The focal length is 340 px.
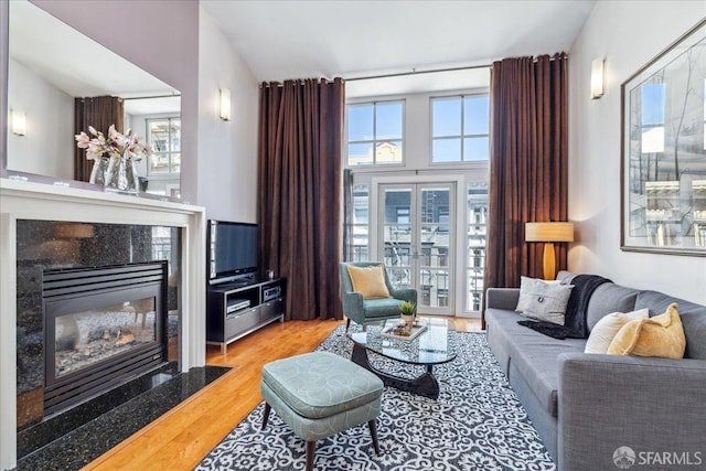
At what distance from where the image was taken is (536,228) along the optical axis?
11.8ft

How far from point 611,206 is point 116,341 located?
4152mm

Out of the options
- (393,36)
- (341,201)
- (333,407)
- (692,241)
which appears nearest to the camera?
(333,407)

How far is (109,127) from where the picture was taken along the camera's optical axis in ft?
7.72

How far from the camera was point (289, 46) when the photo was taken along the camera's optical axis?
161 inches

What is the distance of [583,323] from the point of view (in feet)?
8.65

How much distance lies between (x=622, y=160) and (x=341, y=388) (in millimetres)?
2811

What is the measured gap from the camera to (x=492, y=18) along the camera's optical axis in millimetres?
3533

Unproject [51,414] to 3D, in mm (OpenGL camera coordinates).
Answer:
(-1743, -1032, -1946)

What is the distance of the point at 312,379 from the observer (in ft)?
5.93

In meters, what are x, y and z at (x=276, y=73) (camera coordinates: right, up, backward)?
(-1.04, 2.19, -4.56)

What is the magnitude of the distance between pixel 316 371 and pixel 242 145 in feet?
10.9

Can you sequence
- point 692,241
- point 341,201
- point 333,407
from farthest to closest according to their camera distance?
point 341,201 → point 692,241 → point 333,407

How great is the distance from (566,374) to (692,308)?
89 cm

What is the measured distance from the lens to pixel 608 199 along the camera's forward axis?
300cm

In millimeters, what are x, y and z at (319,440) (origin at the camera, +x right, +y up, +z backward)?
(-174, -1061, -1743)

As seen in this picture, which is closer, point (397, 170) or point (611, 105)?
point (611, 105)

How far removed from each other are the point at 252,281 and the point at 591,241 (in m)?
3.66

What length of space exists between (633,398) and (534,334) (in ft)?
3.60

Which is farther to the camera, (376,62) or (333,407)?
(376,62)

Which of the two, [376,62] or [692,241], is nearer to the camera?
[692,241]

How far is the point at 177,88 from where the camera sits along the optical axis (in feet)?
9.81

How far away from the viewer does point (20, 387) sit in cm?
175
